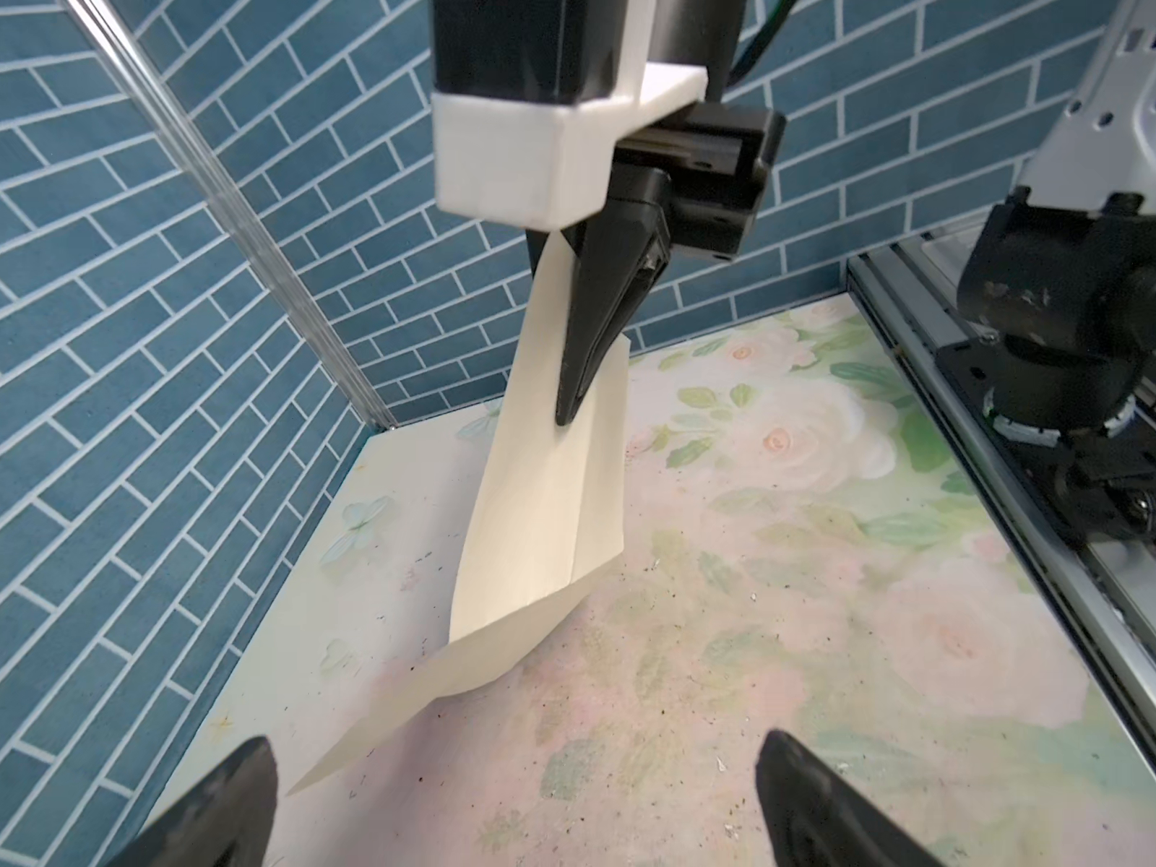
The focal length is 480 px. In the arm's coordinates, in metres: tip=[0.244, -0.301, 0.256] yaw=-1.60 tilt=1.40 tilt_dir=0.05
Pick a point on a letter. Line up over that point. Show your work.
Letter: at (543, 525)
Spot straight below the gripper: below the picture
Error right in the picture ≈ -0.007 m
Error up in the picture ≈ 0.113 m
Picture right, in the arm's axes = (cos(yaw), sin(yaw)) = (cos(-1.60), sin(-1.60)) = (-0.029, -1.000)
Picture up, in the arm's axes = (-sin(yaw), cos(yaw)) = (1.000, -0.029)
Move = error right · picture right + error up · picture up = -0.007 · (-0.029, -1.000) + 0.113 · (1.000, -0.029) = (0.113, 0.004) m
Target = tip + move = (0.244, -0.301) + (0.113, 0.004) = (0.357, -0.297) m
Length of the move = √(0.113² + 0.004²) = 0.113 m
Lined up to begin with (within 0.02 m)? 0.113 ≥ 0.02, so no
